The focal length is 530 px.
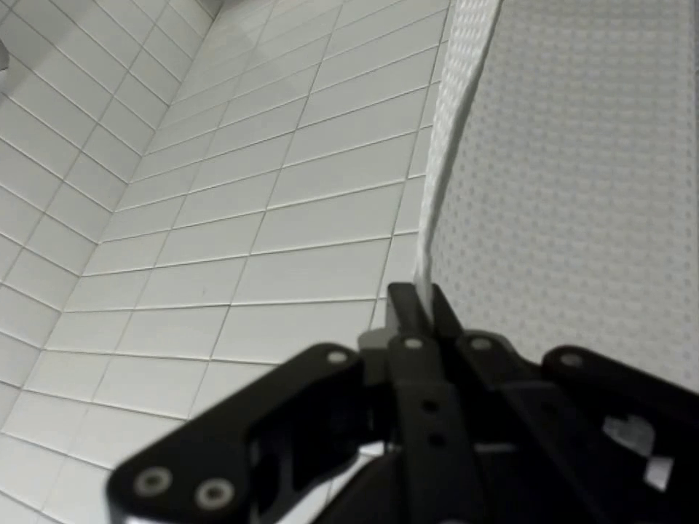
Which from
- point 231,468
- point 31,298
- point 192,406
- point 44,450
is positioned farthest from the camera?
point 31,298

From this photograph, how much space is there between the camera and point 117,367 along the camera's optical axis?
0.758 m

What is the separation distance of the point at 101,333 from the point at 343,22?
0.653 metres

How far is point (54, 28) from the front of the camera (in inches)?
39.03

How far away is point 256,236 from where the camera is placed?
72.7cm

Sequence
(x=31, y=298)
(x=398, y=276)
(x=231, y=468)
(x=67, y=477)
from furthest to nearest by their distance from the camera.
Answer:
(x=31, y=298), (x=67, y=477), (x=398, y=276), (x=231, y=468)

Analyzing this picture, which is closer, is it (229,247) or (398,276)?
(398,276)

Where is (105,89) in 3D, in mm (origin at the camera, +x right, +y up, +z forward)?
(-497, 352, 1064)

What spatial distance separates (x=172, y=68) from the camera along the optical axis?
120.7 centimetres

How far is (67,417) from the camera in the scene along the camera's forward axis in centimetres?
76.6

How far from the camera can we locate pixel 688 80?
14.02 inches

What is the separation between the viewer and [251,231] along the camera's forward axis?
740mm

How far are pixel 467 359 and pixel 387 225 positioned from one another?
1.548 ft

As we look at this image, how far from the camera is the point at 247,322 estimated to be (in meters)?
0.643

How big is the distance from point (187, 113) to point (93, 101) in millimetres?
182

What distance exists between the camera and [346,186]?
0.669 metres

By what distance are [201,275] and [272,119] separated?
0.292 m

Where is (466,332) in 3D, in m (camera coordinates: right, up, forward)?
(0.029, -0.017, 0.135)

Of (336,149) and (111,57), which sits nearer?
(336,149)

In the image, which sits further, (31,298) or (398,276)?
(31,298)

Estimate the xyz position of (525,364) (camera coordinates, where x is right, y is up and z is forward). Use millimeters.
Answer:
(39, -23, 122)

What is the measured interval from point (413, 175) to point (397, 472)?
21.24 inches

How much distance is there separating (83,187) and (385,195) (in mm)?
682
